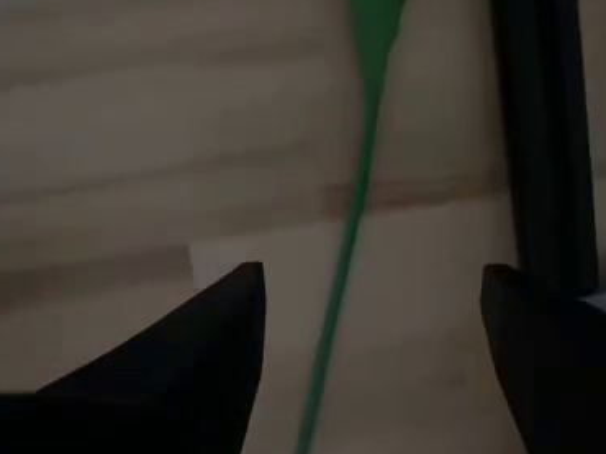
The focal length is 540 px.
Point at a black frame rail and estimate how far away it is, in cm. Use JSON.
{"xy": [546, 76], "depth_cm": 16.8}
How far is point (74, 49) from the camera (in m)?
0.18
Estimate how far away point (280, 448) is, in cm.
20.6
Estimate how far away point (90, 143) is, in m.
0.19
